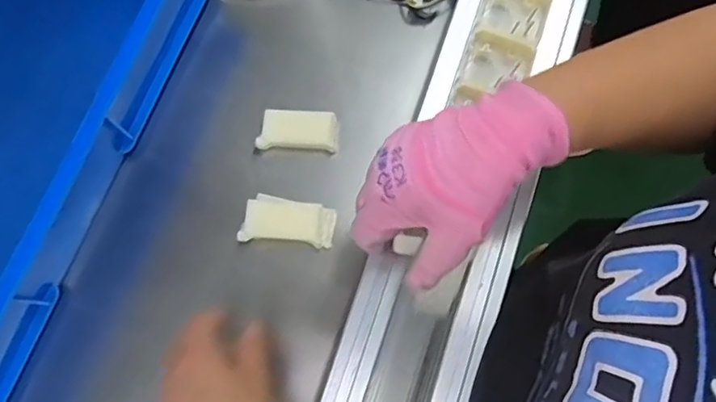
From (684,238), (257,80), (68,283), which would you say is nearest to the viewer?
(684,238)

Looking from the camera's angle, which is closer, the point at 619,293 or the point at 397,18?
the point at 619,293

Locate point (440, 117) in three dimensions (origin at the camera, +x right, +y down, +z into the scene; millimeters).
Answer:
(50, -50, 326)

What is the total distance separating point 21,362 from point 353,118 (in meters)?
0.394

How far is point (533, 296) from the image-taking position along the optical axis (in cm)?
36.0

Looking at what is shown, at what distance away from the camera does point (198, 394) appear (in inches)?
12.44

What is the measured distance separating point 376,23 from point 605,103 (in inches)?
13.83

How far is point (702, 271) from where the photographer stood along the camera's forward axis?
229 millimetres

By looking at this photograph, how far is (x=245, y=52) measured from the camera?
1.989 ft

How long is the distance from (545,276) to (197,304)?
0.355 m

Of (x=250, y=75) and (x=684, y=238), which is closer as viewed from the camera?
(x=684, y=238)

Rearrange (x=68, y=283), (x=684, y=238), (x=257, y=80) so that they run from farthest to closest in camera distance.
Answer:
(x=257, y=80), (x=68, y=283), (x=684, y=238)

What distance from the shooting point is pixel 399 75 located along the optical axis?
58.9 centimetres

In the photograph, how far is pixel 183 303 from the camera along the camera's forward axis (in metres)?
0.551

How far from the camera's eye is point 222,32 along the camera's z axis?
0.614 m

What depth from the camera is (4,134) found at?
61.6 centimetres

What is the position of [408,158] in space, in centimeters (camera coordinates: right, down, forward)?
(2.9, -2.4, 31.3)

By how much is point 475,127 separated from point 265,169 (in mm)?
310

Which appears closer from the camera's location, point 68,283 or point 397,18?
point 68,283

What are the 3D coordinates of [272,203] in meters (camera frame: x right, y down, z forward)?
(-0.082, 0.003, 0.523)

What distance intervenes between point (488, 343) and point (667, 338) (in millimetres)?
168

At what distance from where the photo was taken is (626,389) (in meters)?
0.234

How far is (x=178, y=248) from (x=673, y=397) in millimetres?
455
